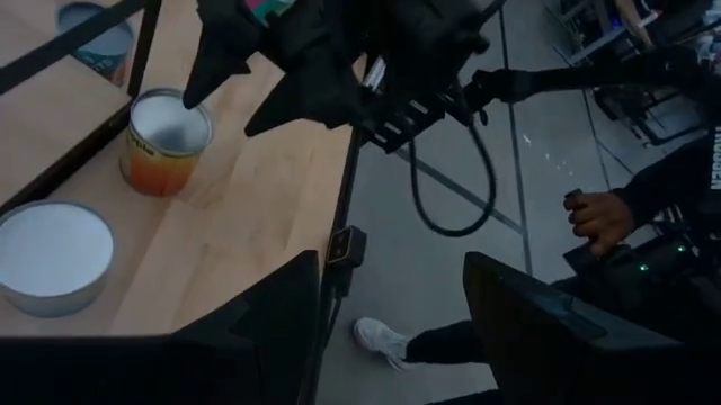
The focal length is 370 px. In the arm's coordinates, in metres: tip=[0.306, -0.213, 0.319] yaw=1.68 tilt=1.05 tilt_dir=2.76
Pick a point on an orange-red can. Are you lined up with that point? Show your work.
Orange-red can: pixel (169, 134)
Spot straight below the gripper: (150, 366)
Offset right in the picture ≈ -0.053 m, ignoring height (the point only appears right of the landing spot because of the viewpoint)
Offset up in the picture ≈ 0.178 m
Picture right, in the arm's axes = (cos(yaw), sin(yaw)) = (cos(1.68), sin(1.68)) = (-0.109, 0.994)
Picture up, in the arm's axes = (-sin(yaw), cos(yaw)) = (-0.994, -0.109)
Move = offset right × picture right + offset up × picture up = -0.053 × (-0.109, 0.994) + 0.178 × (-0.994, -0.109) = (-0.171, -0.072) m
Target = tip + move = (0.306, -0.213) + (-0.171, -0.072) = (0.135, -0.285) m
Distance to move = √((-0.171)² + (-0.072)²) = 0.186 m
Lined up (within 0.02 m)? 0.186 ≥ 0.02, so no
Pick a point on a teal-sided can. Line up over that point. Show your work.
Teal-sided can: pixel (104, 54)
Spot straight below the gripper: (150, 366)
Offset right in the picture ≈ -0.126 m
Offset up in the picture ≈ 0.269 m
Picture right, in the arm's axes = (cos(yaw), sin(yaw)) = (cos(1.68), sin(1.68)) = (-0.109, 0.994)
Picture up, in the arm's axes = (-sin(yaw), cos(yaw)) = (-0.994, -0.109)
Move = offset right × picture right + offset up × picture up = -0.126 × (-0.109, 0.994) + 0.269 × (-0.994, -0.109) = (-0.254, -0.155) m
Target = tip + move = (0.306, -0.213) + (-0.254, -0.155) = (0.052, -0.368) m
Distance to move = √((-0.254)² + (-0.155)²) = 0.298 m
Lined up before moving (within 0.02 m)? 0.298 ≥ 0.02, so no
